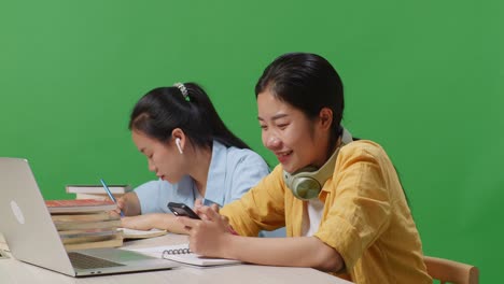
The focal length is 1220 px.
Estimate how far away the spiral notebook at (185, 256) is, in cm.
262.0
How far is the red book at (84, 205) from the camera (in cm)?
281.8
